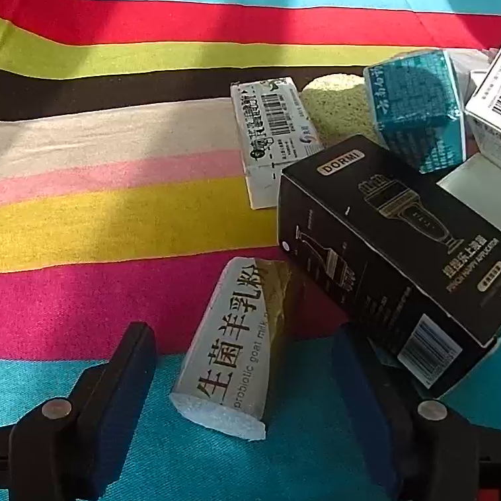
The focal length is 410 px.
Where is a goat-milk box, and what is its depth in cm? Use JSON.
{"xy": [232, 348], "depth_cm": 10.6}
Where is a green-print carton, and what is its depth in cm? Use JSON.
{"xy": [272, 140], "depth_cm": 16.5}
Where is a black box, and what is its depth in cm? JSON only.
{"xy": [394, 256], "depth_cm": 10.2}
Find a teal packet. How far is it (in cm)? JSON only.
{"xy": [418, 110], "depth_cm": 11.3}
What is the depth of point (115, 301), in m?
0.140
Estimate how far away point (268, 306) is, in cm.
11.3
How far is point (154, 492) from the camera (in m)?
0.093
